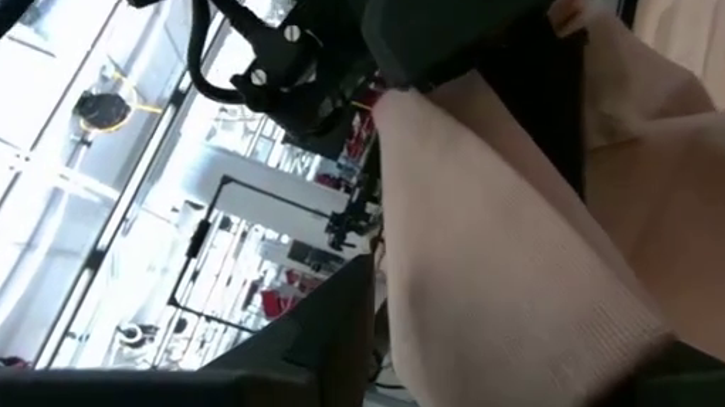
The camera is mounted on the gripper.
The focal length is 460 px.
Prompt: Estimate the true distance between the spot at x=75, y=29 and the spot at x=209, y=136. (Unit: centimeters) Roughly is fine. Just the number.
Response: 107

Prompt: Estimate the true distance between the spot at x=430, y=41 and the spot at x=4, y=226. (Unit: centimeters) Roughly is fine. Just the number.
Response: 391

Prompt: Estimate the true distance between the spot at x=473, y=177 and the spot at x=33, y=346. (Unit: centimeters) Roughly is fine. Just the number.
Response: 420

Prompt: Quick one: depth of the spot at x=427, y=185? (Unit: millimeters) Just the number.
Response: 96

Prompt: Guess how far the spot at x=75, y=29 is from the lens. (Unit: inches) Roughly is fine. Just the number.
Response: 121

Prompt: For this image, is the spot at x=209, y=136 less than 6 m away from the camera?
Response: yes

